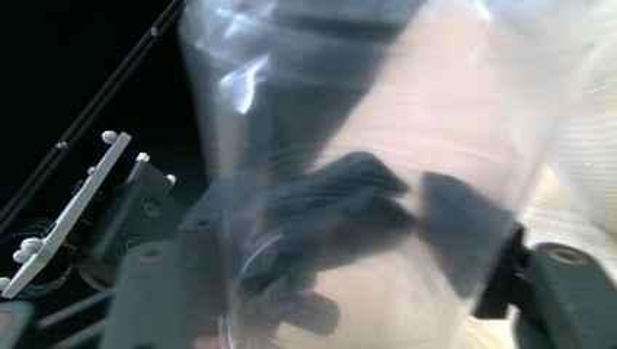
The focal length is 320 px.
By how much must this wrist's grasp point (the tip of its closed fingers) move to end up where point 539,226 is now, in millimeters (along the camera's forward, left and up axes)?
(92, -141, -27)

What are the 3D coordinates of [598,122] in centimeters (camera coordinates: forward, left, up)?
(12.0, -11.1, 2.0)

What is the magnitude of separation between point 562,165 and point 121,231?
204 millimetres

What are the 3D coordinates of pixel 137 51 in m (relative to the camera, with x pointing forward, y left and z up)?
(0.876, 0.475, 0.342)

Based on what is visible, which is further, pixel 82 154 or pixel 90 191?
pixel 82 154

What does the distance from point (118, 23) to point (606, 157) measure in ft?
3.44

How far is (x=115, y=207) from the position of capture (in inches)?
5.60

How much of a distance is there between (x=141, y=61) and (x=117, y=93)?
0.372 ft

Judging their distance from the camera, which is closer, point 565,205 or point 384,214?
point 384,214

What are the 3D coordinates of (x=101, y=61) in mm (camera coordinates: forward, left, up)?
(841, 554, 301)

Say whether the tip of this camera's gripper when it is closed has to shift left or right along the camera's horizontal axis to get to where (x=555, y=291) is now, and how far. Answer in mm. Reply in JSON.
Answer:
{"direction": "right", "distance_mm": 36}

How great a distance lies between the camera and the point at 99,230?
0.13m

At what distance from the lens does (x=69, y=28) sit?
0.80m

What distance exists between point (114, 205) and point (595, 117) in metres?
0.20

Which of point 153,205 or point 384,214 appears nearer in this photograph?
point 384,214

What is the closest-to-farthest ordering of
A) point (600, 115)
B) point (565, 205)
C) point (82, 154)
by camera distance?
point (600, 115) < point (565, 205) < point (82, 154)

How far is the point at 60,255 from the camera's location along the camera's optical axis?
0.405 feet

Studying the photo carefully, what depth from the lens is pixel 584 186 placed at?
0.499 feet

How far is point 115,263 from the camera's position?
0.431 ft

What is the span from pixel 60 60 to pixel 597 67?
1.04 meters

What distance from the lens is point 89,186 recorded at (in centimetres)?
13.2

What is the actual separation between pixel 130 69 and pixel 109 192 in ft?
2.90

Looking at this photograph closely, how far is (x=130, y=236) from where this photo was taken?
14.0 cm

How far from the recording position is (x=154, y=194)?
157mm

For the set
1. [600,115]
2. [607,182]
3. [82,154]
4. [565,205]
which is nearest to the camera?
[600,115]

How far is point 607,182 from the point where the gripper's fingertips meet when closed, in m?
0.13

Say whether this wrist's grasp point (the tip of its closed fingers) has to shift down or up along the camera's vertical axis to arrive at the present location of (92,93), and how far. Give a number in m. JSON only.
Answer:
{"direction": "up", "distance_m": 0.221}
